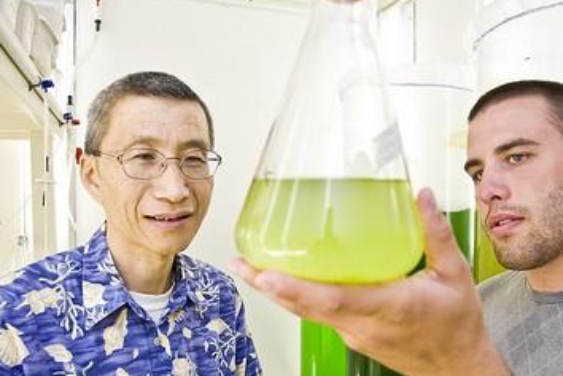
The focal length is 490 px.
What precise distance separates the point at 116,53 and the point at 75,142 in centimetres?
46

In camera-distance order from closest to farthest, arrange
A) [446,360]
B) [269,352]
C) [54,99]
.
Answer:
[446,360], [54,99], [269,352]

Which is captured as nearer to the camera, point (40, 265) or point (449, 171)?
point (40, 265)

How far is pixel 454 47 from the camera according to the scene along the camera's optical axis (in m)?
2.01

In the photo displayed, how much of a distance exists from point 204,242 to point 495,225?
1.82 m

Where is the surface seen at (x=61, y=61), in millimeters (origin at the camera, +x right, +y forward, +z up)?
(-989, 2313, 559)

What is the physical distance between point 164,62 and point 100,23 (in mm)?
317

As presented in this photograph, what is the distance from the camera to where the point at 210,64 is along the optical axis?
2.51 m

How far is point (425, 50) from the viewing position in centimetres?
221

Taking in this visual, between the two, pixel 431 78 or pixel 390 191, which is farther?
pixel 431 78

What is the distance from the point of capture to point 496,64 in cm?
102

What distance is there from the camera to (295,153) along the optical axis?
19.2 inches

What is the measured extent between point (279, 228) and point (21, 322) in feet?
1.75

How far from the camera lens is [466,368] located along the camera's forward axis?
420mm

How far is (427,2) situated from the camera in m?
2.19

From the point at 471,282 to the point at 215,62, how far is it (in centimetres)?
226

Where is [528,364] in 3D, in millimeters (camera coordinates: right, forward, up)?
(376, 722, -267)

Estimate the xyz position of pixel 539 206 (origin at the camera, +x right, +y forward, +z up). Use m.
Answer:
(0.39, 0.74, -0.03)

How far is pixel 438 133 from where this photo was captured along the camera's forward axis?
1.21 m

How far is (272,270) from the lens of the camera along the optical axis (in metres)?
0.40

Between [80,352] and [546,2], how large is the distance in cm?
100

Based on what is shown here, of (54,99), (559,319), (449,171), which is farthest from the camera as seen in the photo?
(54,99)

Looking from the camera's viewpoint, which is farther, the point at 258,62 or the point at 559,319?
the point at 258,62
